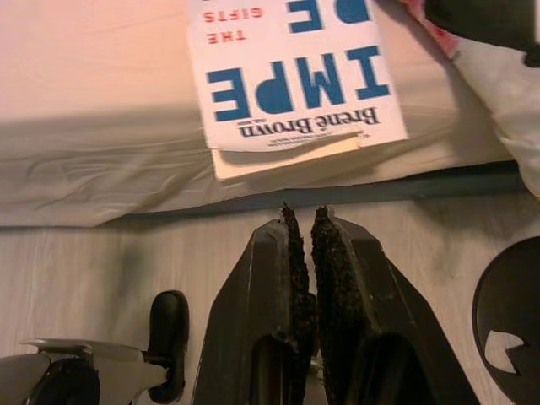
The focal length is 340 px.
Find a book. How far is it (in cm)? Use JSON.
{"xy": [291, 71], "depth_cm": 26.1}
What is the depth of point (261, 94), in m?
0.257
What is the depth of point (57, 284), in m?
0.692
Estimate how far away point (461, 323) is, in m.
0.647
